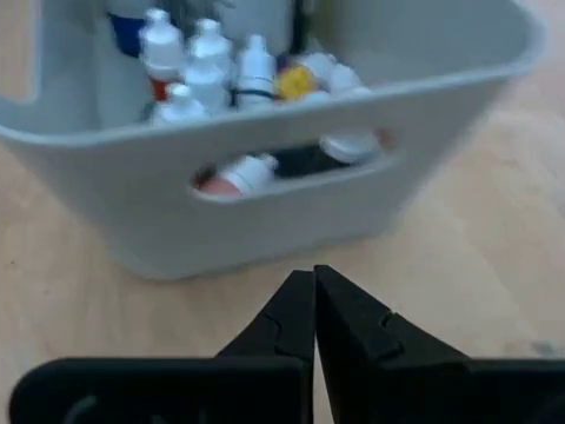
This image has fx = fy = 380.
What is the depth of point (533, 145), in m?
0.194
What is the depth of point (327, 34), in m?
0.206
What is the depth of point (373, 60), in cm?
17.3
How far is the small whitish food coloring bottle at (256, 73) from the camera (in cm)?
15.8
